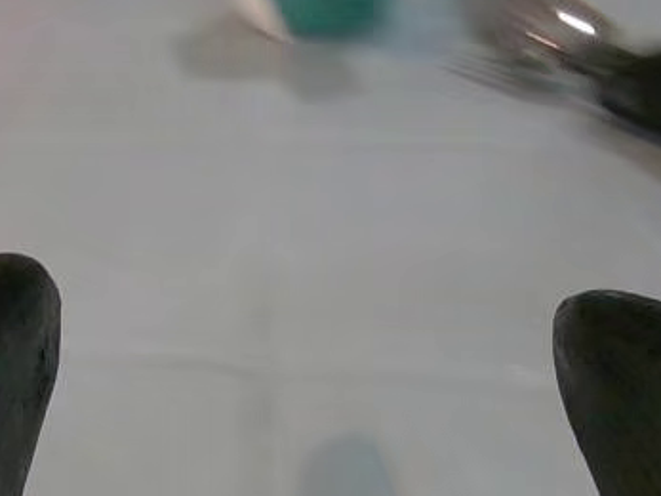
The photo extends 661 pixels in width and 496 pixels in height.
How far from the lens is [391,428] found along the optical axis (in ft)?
0.574

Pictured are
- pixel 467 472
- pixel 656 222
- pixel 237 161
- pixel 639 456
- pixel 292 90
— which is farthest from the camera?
pixel 292 90

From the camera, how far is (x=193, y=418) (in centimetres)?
17.7

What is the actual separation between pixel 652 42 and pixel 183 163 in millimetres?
196

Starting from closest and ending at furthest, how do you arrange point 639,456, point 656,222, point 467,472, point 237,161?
1. point 639,456
2. point 467,472
3. point 656,222
4. point 237,161

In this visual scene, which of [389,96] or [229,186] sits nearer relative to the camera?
[229,186]

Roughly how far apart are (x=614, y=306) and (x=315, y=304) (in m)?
0.121

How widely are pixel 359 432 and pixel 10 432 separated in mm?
106

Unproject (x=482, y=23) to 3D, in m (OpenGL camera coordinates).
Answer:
(0.066, 0.098, -0.345)

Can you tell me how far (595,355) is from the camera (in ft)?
0.304

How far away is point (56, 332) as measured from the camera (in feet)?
0.322

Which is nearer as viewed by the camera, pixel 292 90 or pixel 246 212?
pixel 246 212

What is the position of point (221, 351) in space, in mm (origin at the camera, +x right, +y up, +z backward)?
(-28, -26, -195)

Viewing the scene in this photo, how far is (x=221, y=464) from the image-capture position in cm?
16.7

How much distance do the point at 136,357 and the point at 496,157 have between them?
5.40 inches

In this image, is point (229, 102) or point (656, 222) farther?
point (229, 102)

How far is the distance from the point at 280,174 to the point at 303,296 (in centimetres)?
6.2

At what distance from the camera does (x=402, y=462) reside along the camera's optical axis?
16.7 cm

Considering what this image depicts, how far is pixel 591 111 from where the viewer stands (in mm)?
282

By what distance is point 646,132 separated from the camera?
27.0 centimetres

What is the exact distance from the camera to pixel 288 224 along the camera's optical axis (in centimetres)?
23.7

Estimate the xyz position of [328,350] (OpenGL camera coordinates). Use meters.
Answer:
(-0.001, -0.026, -0.194)
